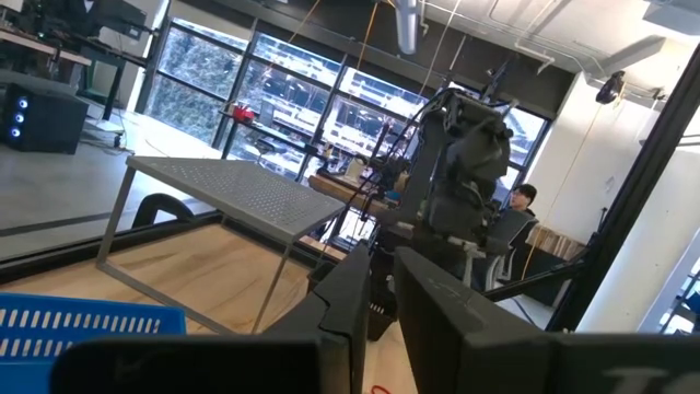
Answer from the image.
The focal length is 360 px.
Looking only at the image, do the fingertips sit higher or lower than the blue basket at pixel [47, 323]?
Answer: The fingertips are higher in the image.
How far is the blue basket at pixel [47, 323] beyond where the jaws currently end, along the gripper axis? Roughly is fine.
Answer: Looks like 0.14 m.
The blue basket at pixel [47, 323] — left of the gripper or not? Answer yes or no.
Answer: yes
